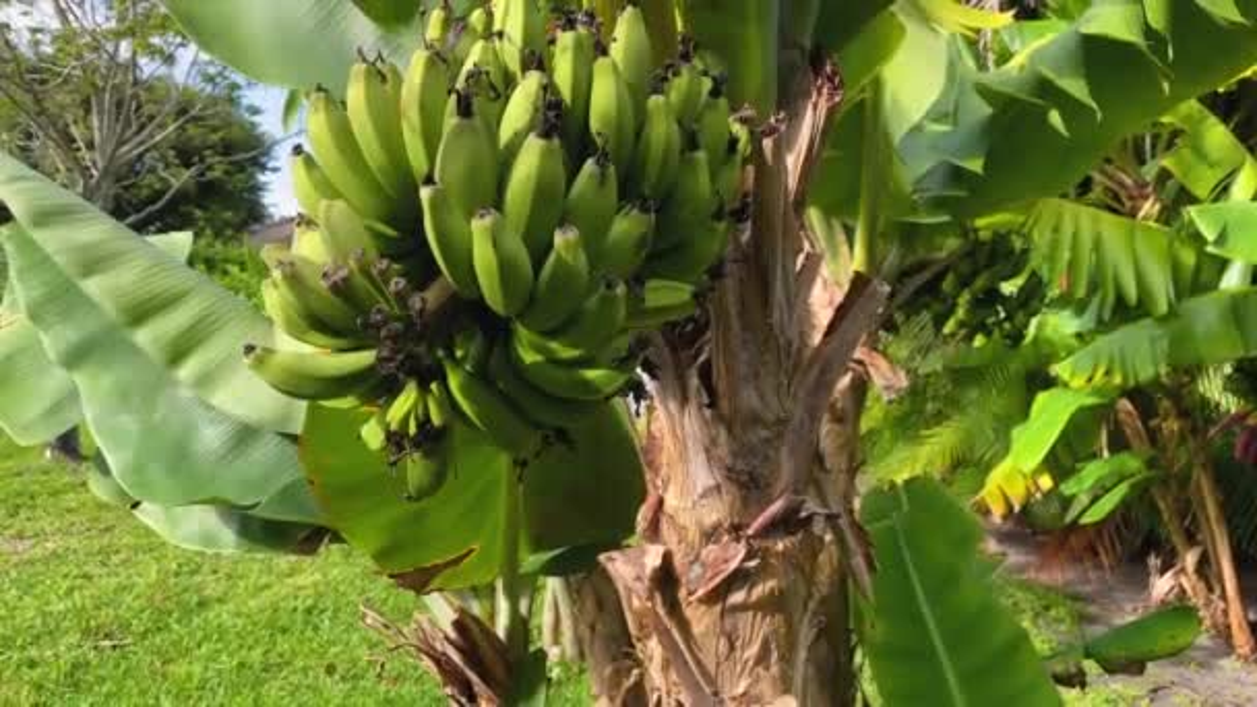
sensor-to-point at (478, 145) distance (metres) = 1.54
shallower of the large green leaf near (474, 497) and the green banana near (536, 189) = green banana
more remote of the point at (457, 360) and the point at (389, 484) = point at (389, 484)
